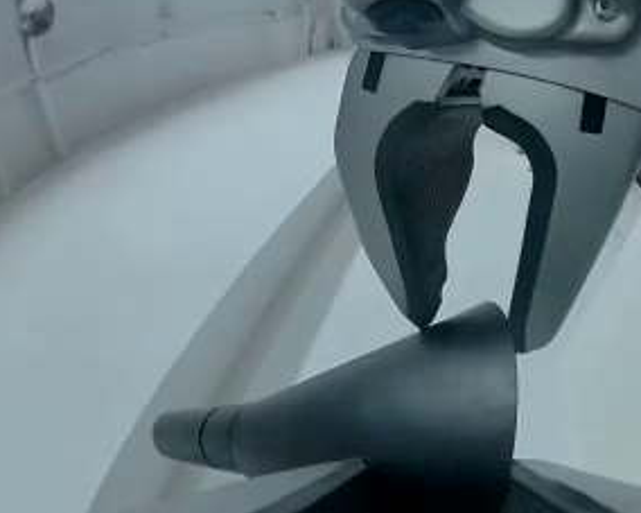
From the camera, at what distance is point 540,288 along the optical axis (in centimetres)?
9.1

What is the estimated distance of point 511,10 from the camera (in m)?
0.06

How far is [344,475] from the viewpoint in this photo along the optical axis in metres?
0.08

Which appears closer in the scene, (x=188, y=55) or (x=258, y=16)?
(x=188, y=55)

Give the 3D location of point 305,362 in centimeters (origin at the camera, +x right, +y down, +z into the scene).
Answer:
(-3.8, 22.9, 73.6)

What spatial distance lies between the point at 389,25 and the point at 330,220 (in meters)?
1.08

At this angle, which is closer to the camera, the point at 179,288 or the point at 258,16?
the point at 179,288

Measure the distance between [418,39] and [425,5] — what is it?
0.01 metres

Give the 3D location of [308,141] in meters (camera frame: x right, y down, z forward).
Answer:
(-0.061, -0.461, 1.385)

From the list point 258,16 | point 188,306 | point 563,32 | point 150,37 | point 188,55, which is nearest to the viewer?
point 563,32

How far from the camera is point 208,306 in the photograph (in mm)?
692

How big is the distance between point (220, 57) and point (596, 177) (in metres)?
3.25

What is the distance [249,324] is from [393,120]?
763 millimetres

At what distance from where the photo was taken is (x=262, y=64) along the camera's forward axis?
3243mm

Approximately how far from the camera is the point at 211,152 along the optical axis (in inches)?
55.70

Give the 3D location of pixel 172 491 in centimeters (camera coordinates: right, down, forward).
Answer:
(-29.9, 41.6, 55.7)

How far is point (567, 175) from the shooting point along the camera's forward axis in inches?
2.91

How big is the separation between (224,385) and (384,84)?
29.08 inches

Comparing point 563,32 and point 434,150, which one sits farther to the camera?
point 434,150

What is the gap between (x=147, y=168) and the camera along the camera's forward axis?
1.39 metres

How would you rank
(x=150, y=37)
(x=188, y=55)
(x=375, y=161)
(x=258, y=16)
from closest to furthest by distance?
1. (x=375, y=161)
2. (x=150, y=37)
3. (x=188, y=55)
4. (x=258, y=16)

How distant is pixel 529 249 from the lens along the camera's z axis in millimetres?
92

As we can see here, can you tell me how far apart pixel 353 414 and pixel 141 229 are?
1039 millimetres
